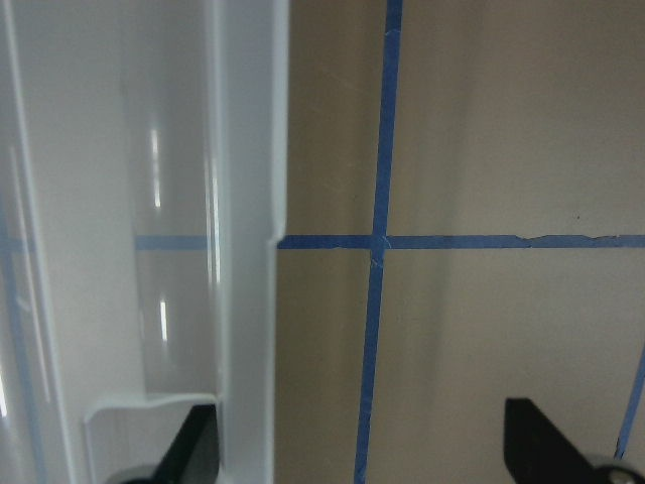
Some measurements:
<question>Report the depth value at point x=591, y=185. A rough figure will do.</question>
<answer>34 cm</answer>
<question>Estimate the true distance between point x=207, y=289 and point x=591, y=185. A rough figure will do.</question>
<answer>28 cm</answer>
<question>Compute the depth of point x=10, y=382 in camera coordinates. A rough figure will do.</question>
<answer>32 cm</answer>
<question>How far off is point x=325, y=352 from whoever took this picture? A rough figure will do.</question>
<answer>35 cm</answer>
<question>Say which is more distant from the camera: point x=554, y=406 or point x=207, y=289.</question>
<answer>point x=554, y=406</answer>
